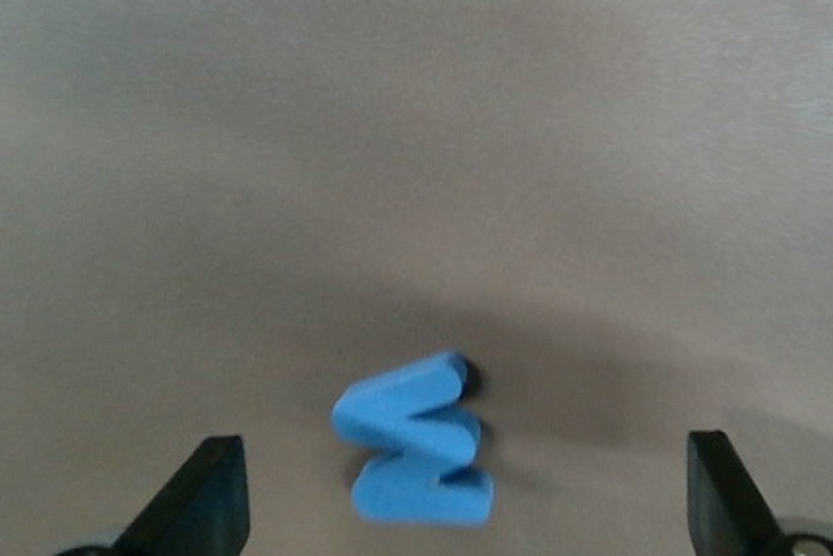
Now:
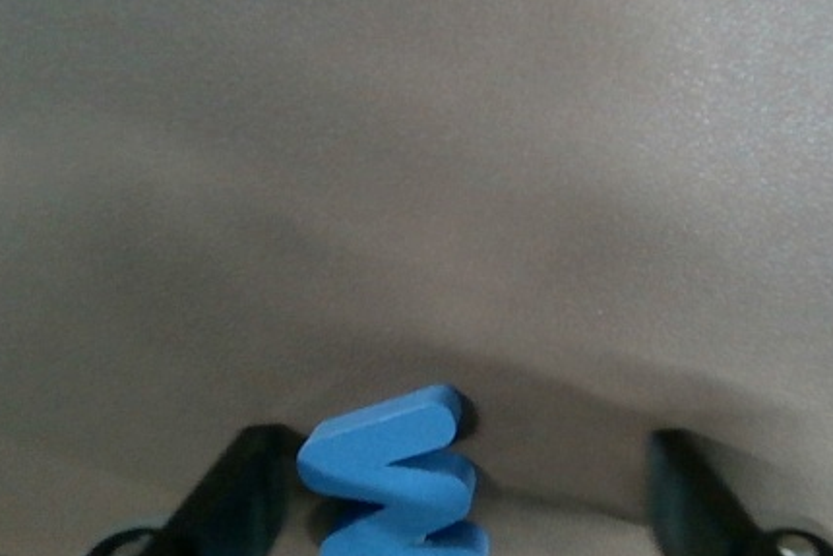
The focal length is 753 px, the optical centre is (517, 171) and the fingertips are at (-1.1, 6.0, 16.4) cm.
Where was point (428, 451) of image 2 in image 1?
[439, 407]
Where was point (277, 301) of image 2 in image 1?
[312, 281]
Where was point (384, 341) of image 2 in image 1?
[402, 316]
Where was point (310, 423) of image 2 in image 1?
[342, 385]
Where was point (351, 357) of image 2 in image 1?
[377, 326]
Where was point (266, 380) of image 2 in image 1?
[301, 346]
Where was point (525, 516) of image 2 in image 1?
[524, 461]
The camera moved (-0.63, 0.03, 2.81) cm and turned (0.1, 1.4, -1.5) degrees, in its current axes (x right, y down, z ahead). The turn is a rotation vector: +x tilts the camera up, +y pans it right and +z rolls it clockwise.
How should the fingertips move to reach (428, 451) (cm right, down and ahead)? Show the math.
Same point in image 1: (439, 407)
Lens distortion: small
With the camera's turn undone = (439, 407) rotated by (-0.1, -1.4, 1.5) degrees = (414, 407)
Shift in y = 407 − 451 = -44 px
Pixels from centre = 407 − 171 = 236 px
Depth = (focal length × move down − pixels from centre × move ahead) / shift = (753 × 0.03 − 236 × 2.81) / (-44) = (22.59 − 663.16) / (-44) = -640.57 / (-44) = 14.6 cm
Right of the camera = (x − centre x) × depth / focal length = (428 − 517) × 14.6 / 753 = -1.7 cm
Down from the camera = (y − centre y) × depth / focal length = (451 − 171) × 14.6 / 753 = 5.4 cm
From the fingertips = (right, down, depth) − fingertips = (-1.7, 5.4, 14.6) − (-1.1, 6.0, 16.4) = (-0.6, -0.6, -1.8) cm
Is that point where the fingertips would close? yes
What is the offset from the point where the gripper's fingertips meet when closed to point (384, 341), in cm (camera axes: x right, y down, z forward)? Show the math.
Same point in image 1: (402, 316)
Lens distortion: small
With the camera's turn undone = (402, 316) rotated by (-0.1, -1.4, 1.5) degrees = (379, 315)
Shift in y = 315 − 341 = -26 px
Pixels from centre = 315 − 171 = 144 px
Depth = (focal length × move down − pixels from centre × move ahead) / shift = (753 × 0.03 − 144 × 2.81) / (-26) = (22.59 − 404.64) / (-26) = -382.05 / (-26) = 14.7 cm
Right of the camera = (x − centre x) × depth / focal length = (384 − 517) × 14.7 / 753 = -2.6 cm
Down from the camera = (y − centre y) × depth / focal length = (341 − 171) × 14.7 / 753 = 3.3 cm
From the fingertips = (right, down, depth) − fingertips = (-2.6, 3.3, 14.7) − (-1.1, 6.0, 16.4) = (-1.5, -2.7, -1.7) cm
Is that point where the fingertips would close? no
